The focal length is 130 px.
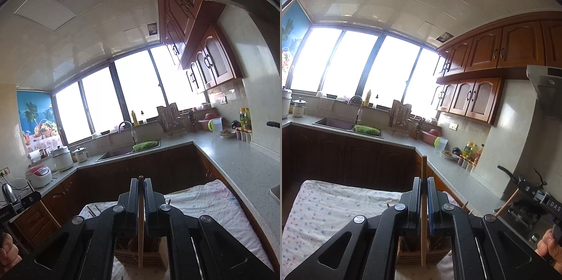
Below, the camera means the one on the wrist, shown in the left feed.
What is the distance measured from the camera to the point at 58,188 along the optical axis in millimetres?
1134

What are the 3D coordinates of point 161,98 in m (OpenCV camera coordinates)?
(0.328, -0.639, 1.933)

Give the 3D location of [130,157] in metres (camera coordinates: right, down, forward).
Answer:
(-0.101, 0.187, 1.390)

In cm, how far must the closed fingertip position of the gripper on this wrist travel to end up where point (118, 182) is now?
143.9

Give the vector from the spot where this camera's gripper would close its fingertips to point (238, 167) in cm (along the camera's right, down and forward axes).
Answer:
(49.6, 8.4, 39.1)

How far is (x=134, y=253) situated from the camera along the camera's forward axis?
22.8 cm

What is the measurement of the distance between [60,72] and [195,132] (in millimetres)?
2237

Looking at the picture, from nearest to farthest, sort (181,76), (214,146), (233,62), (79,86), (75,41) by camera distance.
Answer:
(233,62), (214,146), (75,41), (181,76), (79,86)

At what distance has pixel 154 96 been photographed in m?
1.944

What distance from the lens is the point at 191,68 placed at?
1346 millimetres

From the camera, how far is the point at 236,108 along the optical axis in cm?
107.5

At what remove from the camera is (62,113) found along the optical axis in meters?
2.214

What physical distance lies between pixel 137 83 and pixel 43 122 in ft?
5.640

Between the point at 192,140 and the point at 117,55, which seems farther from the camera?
the point at 117,55

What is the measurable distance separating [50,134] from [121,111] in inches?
52.36

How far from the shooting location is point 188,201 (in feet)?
1.665

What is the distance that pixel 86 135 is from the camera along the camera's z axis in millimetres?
2225

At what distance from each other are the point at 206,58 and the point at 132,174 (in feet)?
4.482

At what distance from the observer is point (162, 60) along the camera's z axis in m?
1.813

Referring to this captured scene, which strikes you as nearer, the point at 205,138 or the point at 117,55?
the point at 205,138

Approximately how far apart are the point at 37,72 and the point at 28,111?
0.640m

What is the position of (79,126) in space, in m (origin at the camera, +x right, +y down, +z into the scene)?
(-1.098, -0.254, 2.217)

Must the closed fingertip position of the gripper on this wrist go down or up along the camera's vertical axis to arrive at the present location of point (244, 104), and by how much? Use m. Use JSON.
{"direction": "up", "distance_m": 0.380}

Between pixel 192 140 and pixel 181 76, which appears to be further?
pixel 181 76

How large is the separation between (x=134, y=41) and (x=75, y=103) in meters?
1.456

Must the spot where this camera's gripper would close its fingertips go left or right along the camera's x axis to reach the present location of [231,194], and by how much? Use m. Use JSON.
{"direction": "right", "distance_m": 0.395}

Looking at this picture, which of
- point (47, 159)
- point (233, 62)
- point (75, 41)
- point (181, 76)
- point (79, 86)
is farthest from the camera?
point (79, 86)
